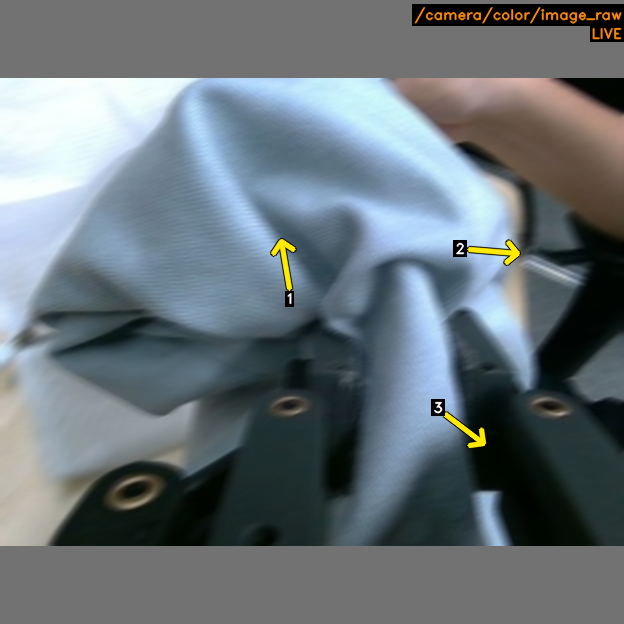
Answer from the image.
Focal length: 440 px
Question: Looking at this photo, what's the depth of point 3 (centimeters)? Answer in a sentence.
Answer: Along the camera's viewing axis, point 3 is 8.0 centimetres out.

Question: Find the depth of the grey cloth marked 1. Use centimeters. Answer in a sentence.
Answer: The image puts the grey cloth marked 1 at a depth of 9.6 centimetres.

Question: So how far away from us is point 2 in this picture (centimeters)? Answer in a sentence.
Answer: Point 2 is at a depth of 39.3 centimetres.

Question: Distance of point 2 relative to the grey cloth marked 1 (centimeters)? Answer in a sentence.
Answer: The grey cloth marked 1 and point 2 sit about 36.1 centimetres from each other.

